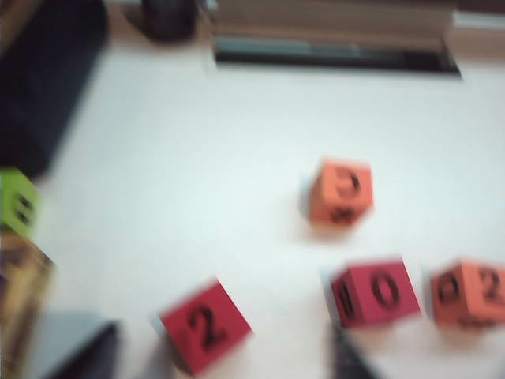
What is the remaining forward travel for the fingers to reach the orange block located at (341, 193)?
[1] 9.3 inches
[2] 16.0 inches
[3] 27.5 inches
=> [1]
What is the remaining forward travel for the fingers to reach the red block located at (206, 325)?
[1] 2.1 inches
[2] 4.6 inches
=> [2]
gripper to the orange block located at (341, 193): go left or go right?
[1] left
[2] right
=> [2]
side-to-side offset of the red block located at (206, 325) from fingertips
[1] left 1.2 inches
[2] right 1.2 inches
=> [1]
